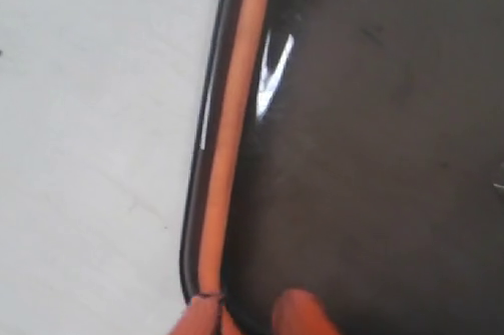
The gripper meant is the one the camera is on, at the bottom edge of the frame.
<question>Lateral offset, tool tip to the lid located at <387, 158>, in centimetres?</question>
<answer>Right: 4.5 centimetres.</answer>
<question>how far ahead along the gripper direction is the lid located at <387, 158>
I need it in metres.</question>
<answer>0.056 metres.</answer>
